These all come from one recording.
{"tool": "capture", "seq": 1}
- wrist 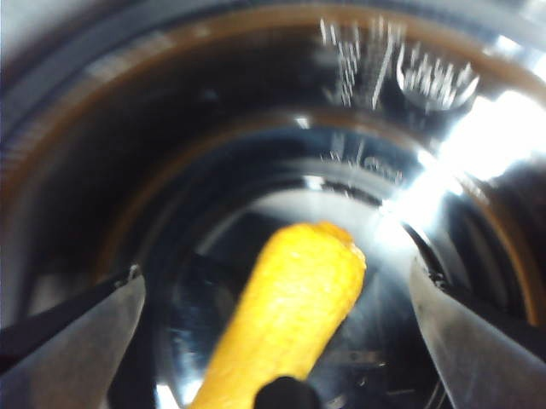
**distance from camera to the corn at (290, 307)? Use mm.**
139

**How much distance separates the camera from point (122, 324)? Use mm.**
95

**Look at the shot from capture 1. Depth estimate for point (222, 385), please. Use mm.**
135

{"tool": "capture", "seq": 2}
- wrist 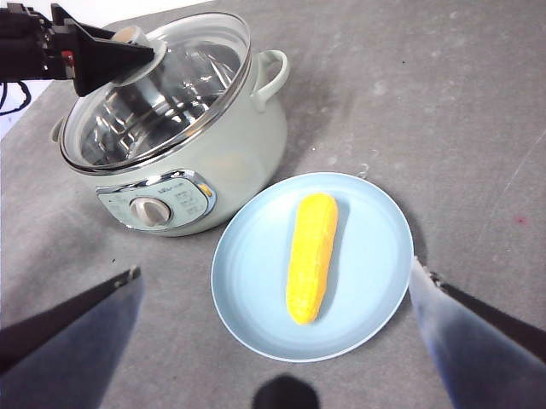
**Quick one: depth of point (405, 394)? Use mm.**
295

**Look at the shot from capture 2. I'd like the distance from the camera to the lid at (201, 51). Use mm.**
493

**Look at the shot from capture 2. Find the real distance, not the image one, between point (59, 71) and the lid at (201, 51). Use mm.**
192

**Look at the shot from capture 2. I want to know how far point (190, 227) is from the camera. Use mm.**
422

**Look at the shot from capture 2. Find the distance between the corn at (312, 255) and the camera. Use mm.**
349

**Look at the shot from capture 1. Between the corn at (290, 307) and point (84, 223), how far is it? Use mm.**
84

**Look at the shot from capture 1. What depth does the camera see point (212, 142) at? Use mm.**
168

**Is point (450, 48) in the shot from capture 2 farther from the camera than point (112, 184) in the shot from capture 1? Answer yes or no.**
yes

